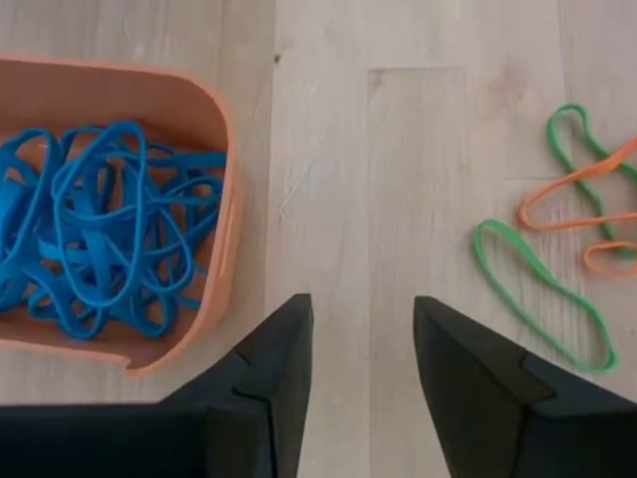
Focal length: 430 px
please estimate depth for point (379,164)
(A) 20.2 centimeters
(B) 12.5 centimeters
(C) 7.8 centimeters
(D) 32.6 centimeters
A
Not the pixel distance, the real one: how far is point (27,180) from point (115,394)?
(A) 104.8 centimeters
(B) 10.3 centimeters
(C) 22.3 centimeters
(D) 48.4 centimeters
B
Point (27,180) — depth?
(A) 4.0 centimeters
(B) 42.4 centimeters
(C) 8.8 centimeters
(D) 19.4 centimeters
D
Which is nearer in depth, point (285,123) or point (166,86)?
(A) point (166,86)
(B) point (285,123)
A
Which is at a greater distance from the camera, point (12,142) or point (494,399)?
(A) point (494,399)
(B) point (12,142)
B
From this vantage point, how far off is point (115,394)?
(A) 13.1 centimeters
(B) 9.1 centimeters
(C) 18.9 centimeters
(D) 27.3 centimeters
C
